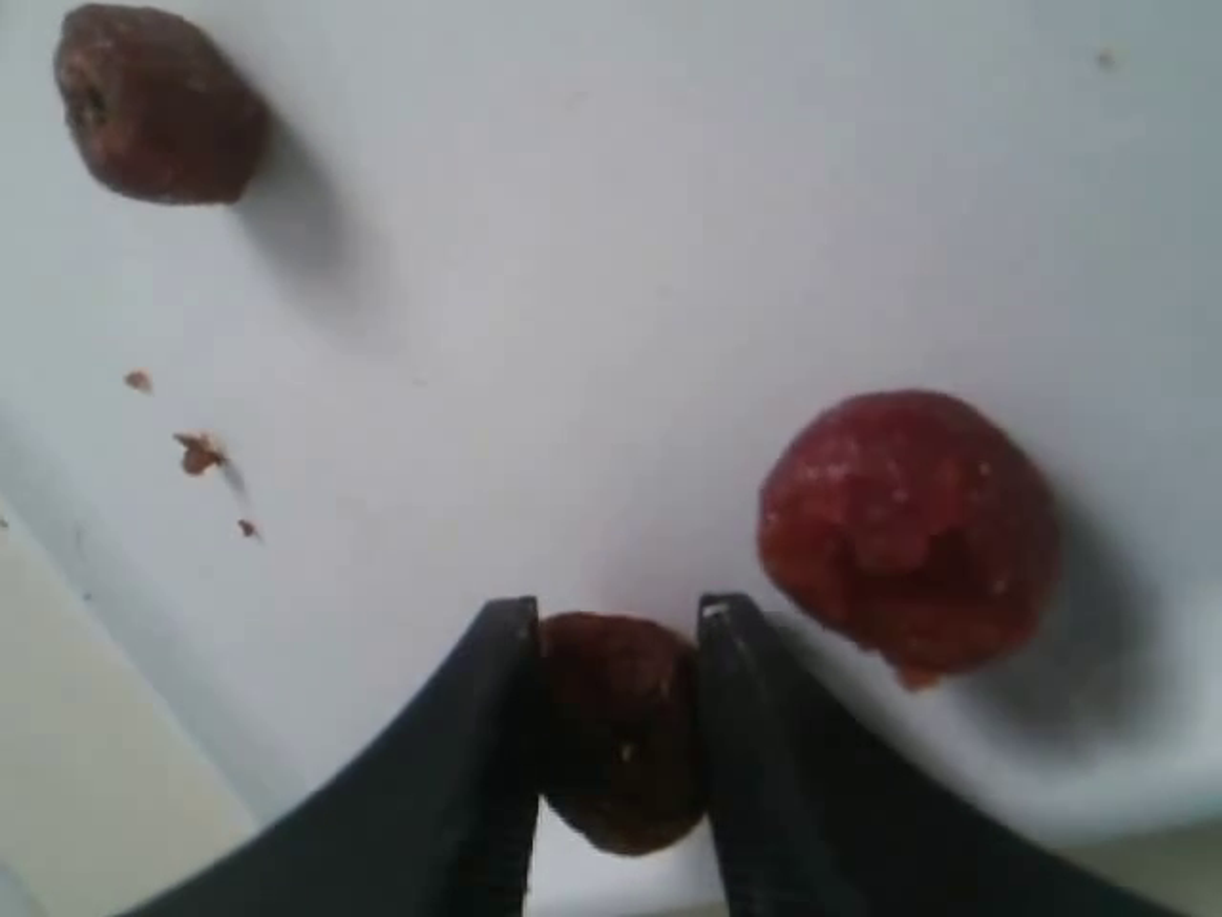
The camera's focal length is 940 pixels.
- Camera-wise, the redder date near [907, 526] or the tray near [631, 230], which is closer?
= redder date
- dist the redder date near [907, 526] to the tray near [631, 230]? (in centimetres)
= 4.8
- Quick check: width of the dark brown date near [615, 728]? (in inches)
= 0.7
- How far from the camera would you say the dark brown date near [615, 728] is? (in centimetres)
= 10.6
